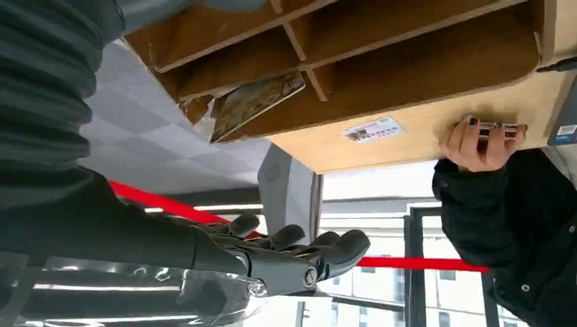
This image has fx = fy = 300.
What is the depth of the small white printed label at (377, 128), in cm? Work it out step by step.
True span ≈ 8.4 cm
Opposite edges: (348, 137), (398, 123)
Apparent span = sqrt((398 - 348)^2 + (137 - 123)^2) = 52 px
Depth = focal length * true span / apparent span = 300 * 8.4 / 52 = 48.5 cm
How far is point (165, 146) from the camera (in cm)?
269.0
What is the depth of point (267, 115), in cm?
19.8
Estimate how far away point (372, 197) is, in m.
3.451
